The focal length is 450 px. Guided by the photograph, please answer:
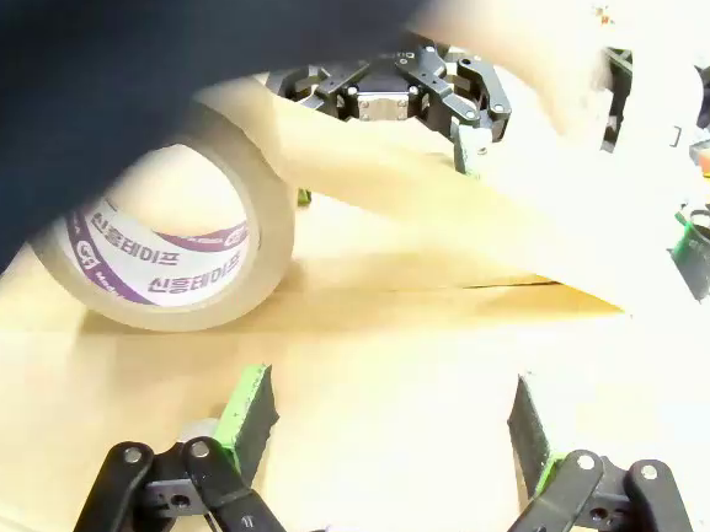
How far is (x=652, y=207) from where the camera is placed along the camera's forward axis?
21.31 inches

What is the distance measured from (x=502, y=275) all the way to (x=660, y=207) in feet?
1.279

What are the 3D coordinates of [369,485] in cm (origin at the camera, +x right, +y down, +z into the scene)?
(0.8, 12.3, 22.9)

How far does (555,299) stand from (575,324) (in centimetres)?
2.8

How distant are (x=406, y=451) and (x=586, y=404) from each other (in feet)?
0.401

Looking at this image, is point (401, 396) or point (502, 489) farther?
point (401, 396)

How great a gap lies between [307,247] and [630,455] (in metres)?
0.295

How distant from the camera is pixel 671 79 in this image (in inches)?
17.45

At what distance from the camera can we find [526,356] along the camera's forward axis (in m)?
0.286

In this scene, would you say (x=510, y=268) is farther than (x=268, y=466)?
Yes

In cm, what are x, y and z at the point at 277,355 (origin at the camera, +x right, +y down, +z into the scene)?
(-5.3, 6.1, 29.9)

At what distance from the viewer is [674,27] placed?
1.342 feet

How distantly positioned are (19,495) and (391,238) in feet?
1.173

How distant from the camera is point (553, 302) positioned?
319mm

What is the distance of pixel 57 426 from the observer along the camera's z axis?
25.5 centimetres

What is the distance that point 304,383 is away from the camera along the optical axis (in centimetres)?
28.2

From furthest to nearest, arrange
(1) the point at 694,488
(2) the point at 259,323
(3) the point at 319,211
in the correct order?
(3) the point at 319,211 → (2) the point at 259,323 → (1) the point at 694,488

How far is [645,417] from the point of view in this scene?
0.241 metres

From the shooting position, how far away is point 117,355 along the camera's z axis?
0.992ft

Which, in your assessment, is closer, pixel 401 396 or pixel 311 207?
pixel 401 396

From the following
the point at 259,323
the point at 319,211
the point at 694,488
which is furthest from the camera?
the point at 319,211

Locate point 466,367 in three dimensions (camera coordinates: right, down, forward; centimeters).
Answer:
(7.3, 6.7, 28.2)

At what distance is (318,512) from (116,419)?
0.500 ft
